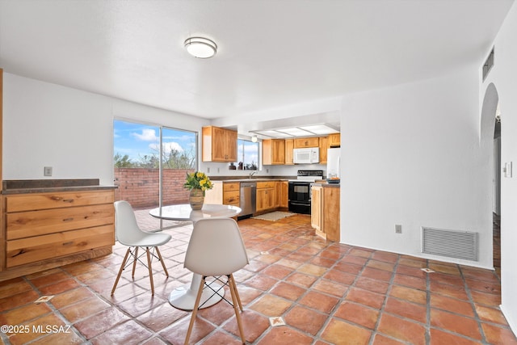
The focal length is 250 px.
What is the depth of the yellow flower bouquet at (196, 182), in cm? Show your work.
Edges: (183, 184), (213, 184)
Actual size ≈ 28.0 cm
Size in pixels = 213 - 183 = 30 px
Distance from the camera = focal length * actual size / size in pixels = 250 * 28.0 / 30 = 233.3 cm
